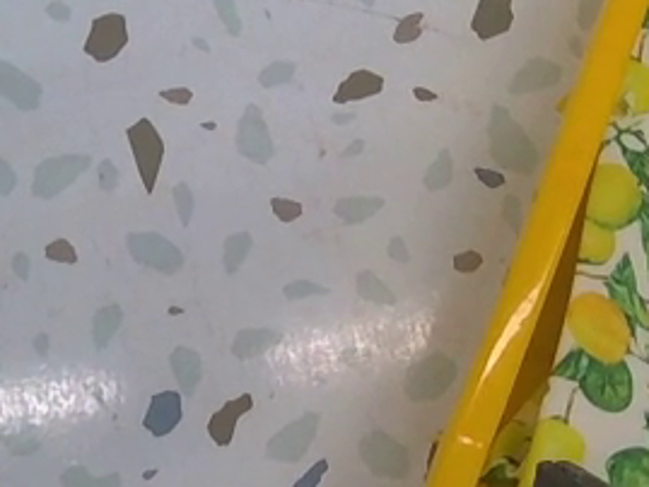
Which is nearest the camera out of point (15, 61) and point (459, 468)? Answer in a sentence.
That's point (459, 468).
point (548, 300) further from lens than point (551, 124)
No
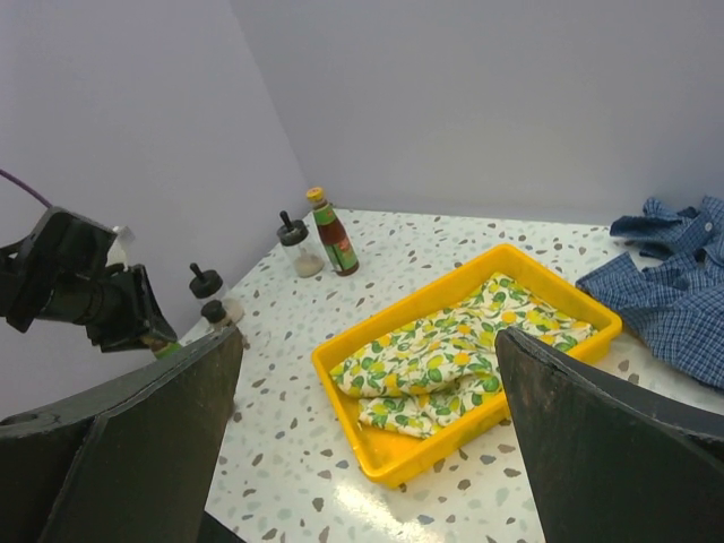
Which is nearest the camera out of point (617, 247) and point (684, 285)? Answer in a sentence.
That's point (684, 285).
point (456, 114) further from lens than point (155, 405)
Yes
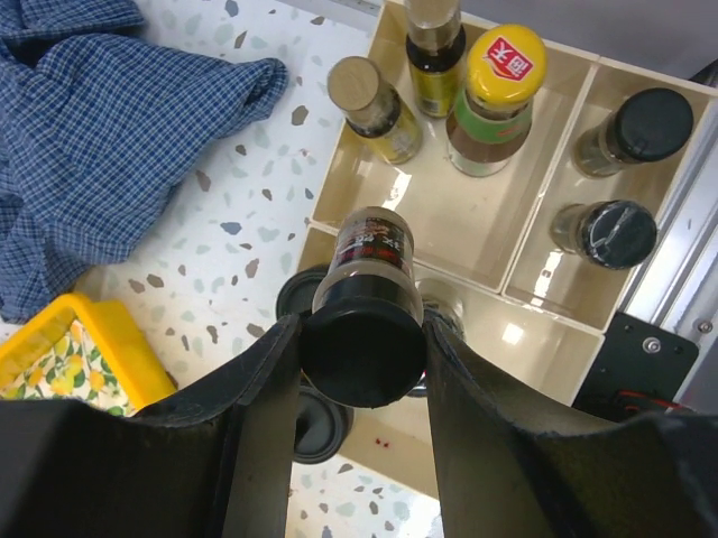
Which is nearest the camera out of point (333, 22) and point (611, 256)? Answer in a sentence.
That's point (611, 256).
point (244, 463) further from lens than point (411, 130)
No
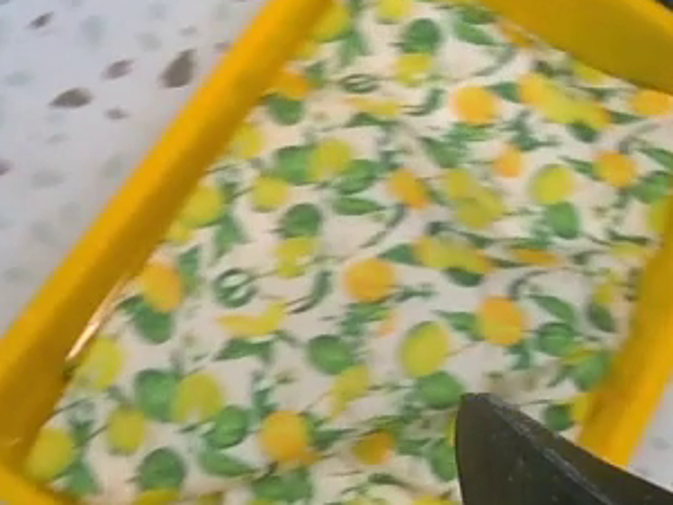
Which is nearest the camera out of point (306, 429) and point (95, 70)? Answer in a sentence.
That's point (306, 429).
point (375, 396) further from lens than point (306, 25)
No
